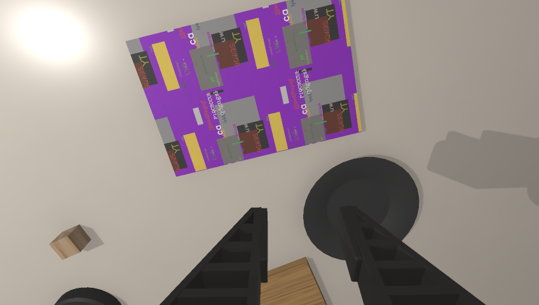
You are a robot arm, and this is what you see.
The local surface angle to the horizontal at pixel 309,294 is 0°.
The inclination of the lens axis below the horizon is 71°.
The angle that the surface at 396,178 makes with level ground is 14°.
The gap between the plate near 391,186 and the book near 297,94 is 28mm.
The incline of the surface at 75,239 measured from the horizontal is 89°.
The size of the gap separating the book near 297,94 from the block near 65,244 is 138mm.
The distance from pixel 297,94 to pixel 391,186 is 161mm.
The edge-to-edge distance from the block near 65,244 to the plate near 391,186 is 261mm.
